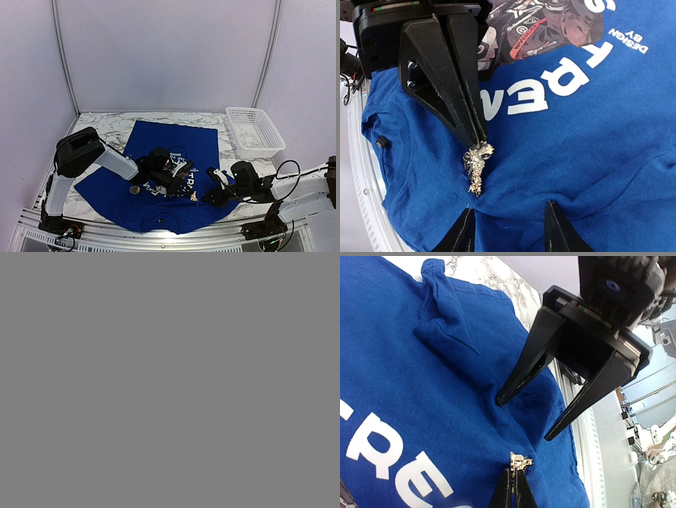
Q1. Do you think the spot at pixel column 551, row 118 or the spot at pixel column 396, row 121 is closer to the camera?
A1. The spot at pixel column 551, row 118.

Q2. How far away does the white lettering at column 571, row 78 sit from the point where this was shot? A rough figure will do.
A2. 13 cm.

Q3. Depth reading at the spot at pixel column 462, row 183? A rough figure will do.
A3. 12 cm.

Q4. distance camera the spot at pixel column 563, row 25
A rough figure will do.
A4. 14 cm.

Q5. what's the real distance the white lettering at column 571, row 78 to the spot at pixel column 497, row 225
A rough figure will do.
A5. 12 cm.

Q6. What's the distance from my viewpoint to the spot at pixel column 519, row 202? A rough figure will do.
A6. 11 cm.

Q7. Find the depth of the spot at pixel column 433, row 231. A rough figure will do.
A7. 13 cm.

